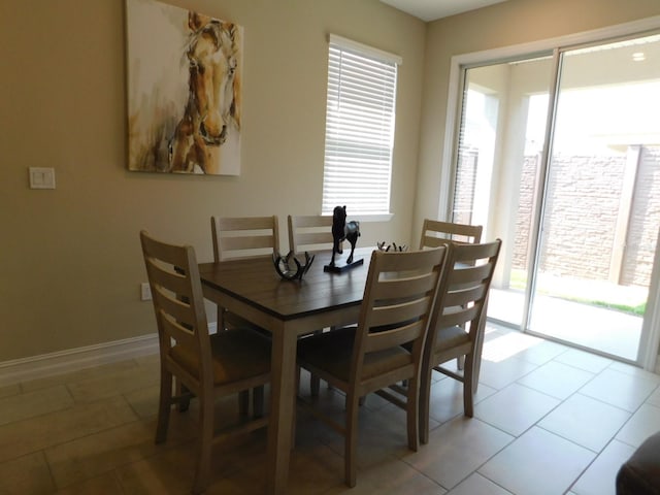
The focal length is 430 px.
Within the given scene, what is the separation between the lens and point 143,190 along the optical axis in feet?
9.10

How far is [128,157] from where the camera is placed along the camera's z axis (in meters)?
2.65

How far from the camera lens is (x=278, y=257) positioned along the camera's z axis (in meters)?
2.13

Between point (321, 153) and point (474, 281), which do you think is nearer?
point (474, 281)

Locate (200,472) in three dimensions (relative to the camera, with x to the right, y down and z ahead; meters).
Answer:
(-0.50, 0.88, 1.68)

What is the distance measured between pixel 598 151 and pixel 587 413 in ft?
6.69

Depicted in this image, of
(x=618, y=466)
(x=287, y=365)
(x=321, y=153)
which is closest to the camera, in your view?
(x=287, y=365)

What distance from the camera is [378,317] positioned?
67.9 inches

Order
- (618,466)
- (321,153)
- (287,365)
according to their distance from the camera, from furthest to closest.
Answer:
1. (321,153)
2. (618,466)
3. (287,365)

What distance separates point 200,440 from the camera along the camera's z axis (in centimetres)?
168

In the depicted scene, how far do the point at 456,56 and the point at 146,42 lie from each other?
280 centimetres

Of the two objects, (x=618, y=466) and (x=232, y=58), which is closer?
(x=618, y=466)

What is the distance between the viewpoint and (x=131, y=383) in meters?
2.57

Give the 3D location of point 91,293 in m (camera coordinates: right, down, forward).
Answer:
(-1.48, 0.29, 2.69)

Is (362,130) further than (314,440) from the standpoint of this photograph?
Yes

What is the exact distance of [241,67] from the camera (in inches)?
119

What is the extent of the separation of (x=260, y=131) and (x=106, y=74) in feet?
3.50

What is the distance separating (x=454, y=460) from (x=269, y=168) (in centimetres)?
234

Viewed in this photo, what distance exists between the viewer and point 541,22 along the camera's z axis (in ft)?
11.5

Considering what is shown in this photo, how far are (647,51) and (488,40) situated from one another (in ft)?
4.00

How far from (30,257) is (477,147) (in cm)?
381

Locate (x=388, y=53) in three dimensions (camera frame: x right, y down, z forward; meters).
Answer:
(0.54, -1.79, 3.97)

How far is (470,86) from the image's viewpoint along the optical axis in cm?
421
